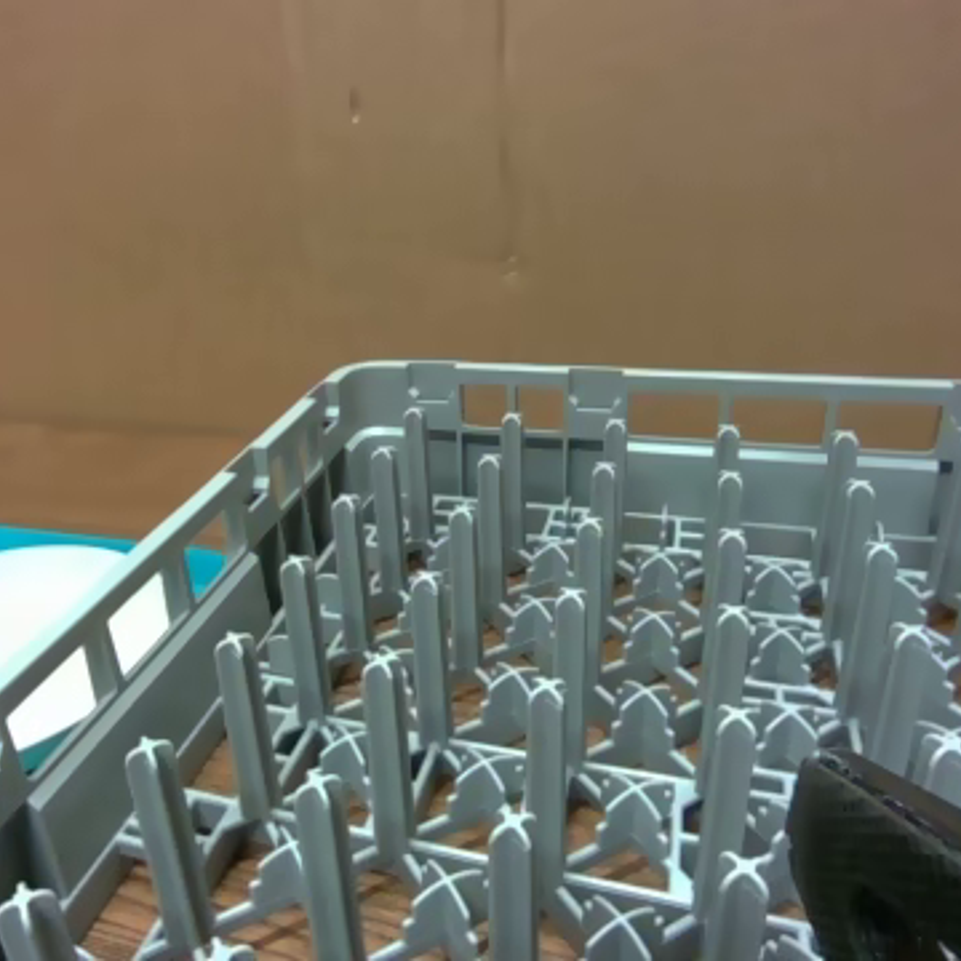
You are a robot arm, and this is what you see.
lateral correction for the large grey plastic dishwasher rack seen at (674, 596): right
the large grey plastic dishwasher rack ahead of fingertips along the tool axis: 29 cm
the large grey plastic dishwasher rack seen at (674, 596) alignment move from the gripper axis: 14 cm to the right and 16 cm down
